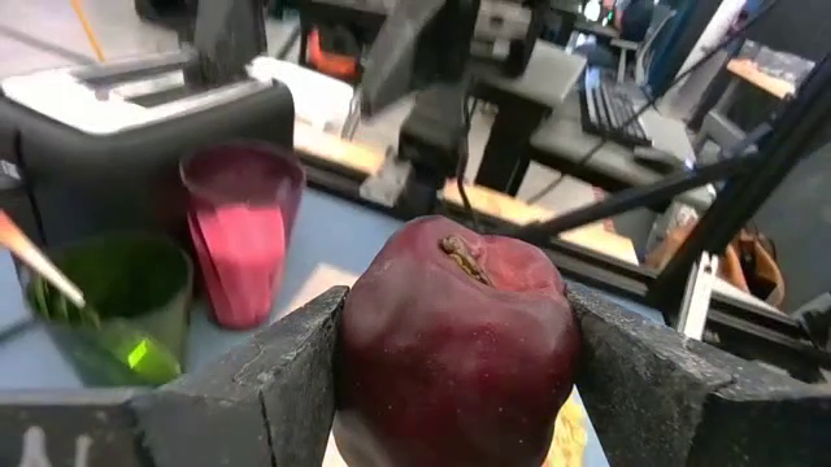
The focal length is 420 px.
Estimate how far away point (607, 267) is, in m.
0.593
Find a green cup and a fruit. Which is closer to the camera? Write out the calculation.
Green cup: at (120, 337), depth ≈ 24.6 cm
Fruit: at (460, 341), depth ≈ 7.8 cm
Depths: 7.8 < 24.6
Closer to the camera: fruit
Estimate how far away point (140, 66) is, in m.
0.366
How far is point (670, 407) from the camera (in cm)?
6.7
